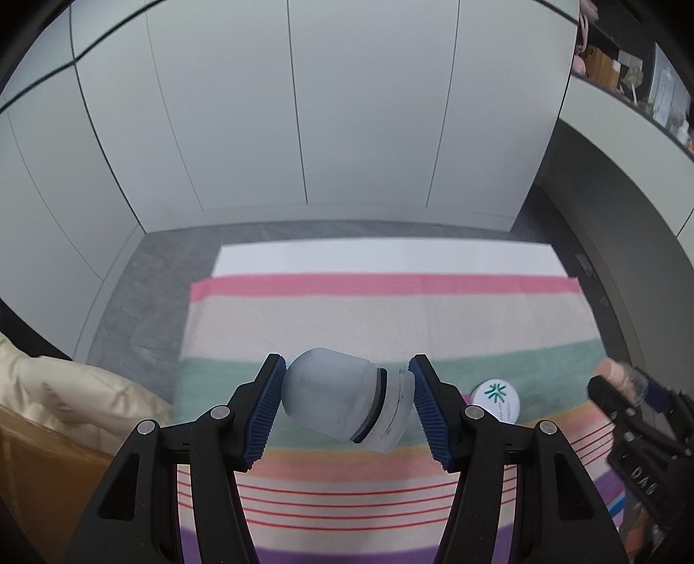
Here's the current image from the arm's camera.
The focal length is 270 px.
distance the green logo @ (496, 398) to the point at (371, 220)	93.1 centimetres.
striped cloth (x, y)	(391, 316)
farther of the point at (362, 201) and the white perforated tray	Not found.
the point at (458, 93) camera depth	59.8 centimetres.
